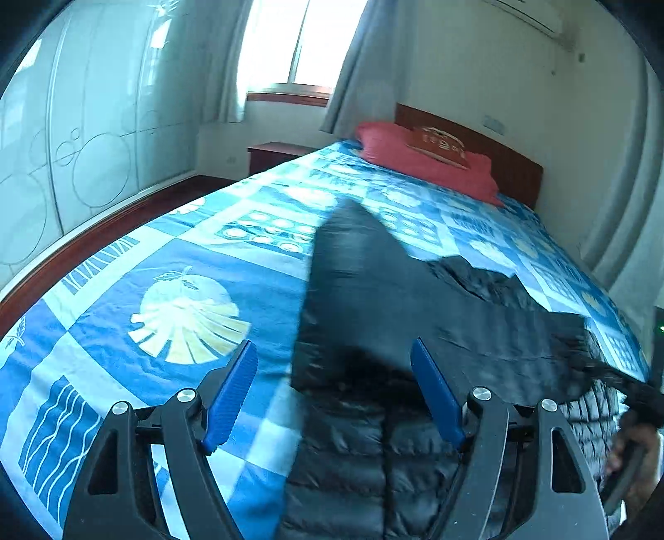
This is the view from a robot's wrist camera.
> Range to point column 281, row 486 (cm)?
14.5 centimeters
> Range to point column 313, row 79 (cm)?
152.9 centimeters
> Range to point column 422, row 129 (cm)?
122.8 centimeters
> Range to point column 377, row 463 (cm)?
15.9 centimeters
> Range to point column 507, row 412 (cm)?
5.6 centimeters
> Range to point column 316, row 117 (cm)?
156.1 centimeters
